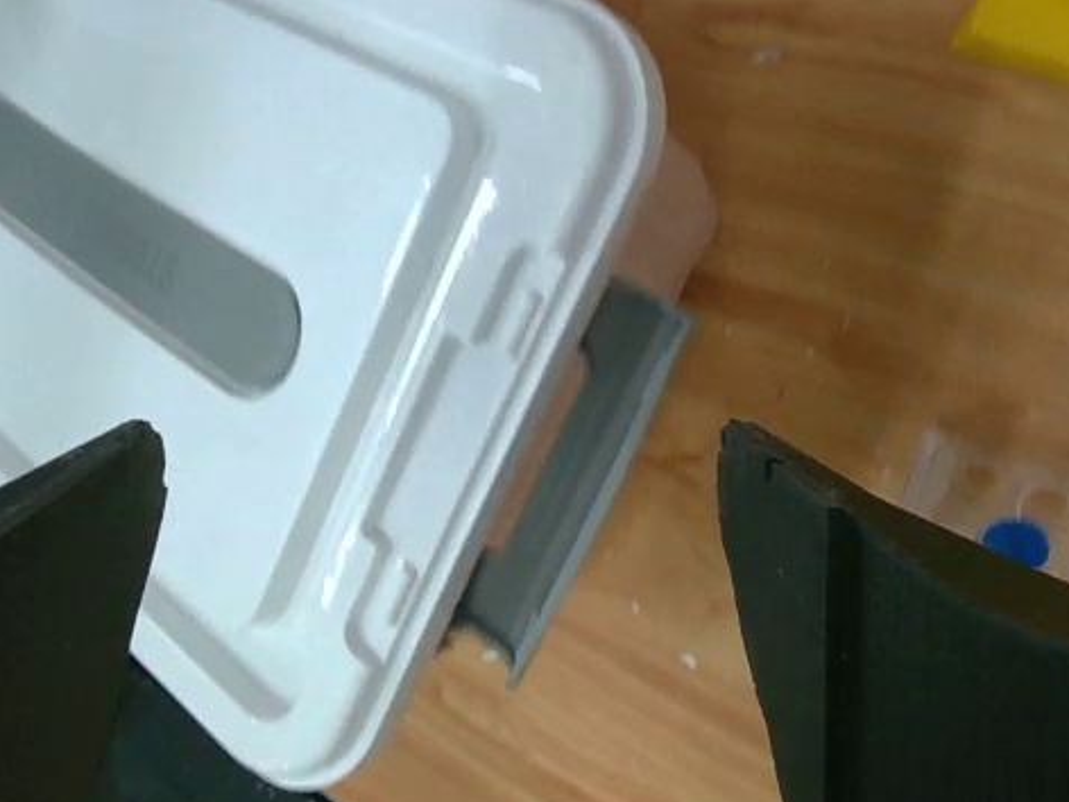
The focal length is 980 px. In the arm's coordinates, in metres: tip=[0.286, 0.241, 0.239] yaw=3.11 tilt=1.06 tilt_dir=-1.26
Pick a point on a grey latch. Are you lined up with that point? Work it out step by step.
Grey latch: at (637, 334)
Where the gripper would land if it went straight down: (646, 436)
Offset right in the image ~ -0.003 m
Offset up in the image ~ 0.024 m
Image right, in the arm's axes = (cos(yaw), sin(yaw)) = (cos(3.11), sin(3.11)) = (-1.000, 0.032)
Image up, in the arm's axes = (-sin(yaw), cos(yaw)) = (-0.032, -1.000)
Move = offset right * image right + offset up * image up = -0.003 * (-1.000, 0.032) + 0.024 * (-0.032, -1.000) = (0.002, -0.024) m
Goal = tip + move = (0.286, 0.241) + (0.002, -0.024) = (0.288, 0.217) m
Length of the move = sqrt(0.002**2 + (-0.024)**2) = 0.024 m
Lined up (within 0.02 m)? 0.024 >= 0.02, so no
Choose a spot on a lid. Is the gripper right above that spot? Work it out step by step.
Lid: at (263, 155)
Where the gripper would land if it went straight down: (646, 436)
Offset right in the image ~ -0.094 m
Offset up in the image ~ 0.071 m
Image right, in the arm's axes = (cos(yaw), sin(yaw)) = (cos(3.11), sin(3.11)) = (-1.000, 0.032)
Image up, in the arm's axes = (-sin(yaw), cos(yaw)) = (-0.032, -1.000)
Move = offset right * image right + offset up * image up = -0.094 * (-1.000, 0.032) + 0.071 * (-0.032, -1.000) = (0.092, -0.074) m
Goal = tip + move = (0.286, 0.241) + (0.092, -0.074) = (0.378, 0.167) m
Length of the move = sqrt(0.092**2 + (-0.074)**2) = 0.118 m
Lined up (within 0.02 m)? 0.118 >= 0.02, so no
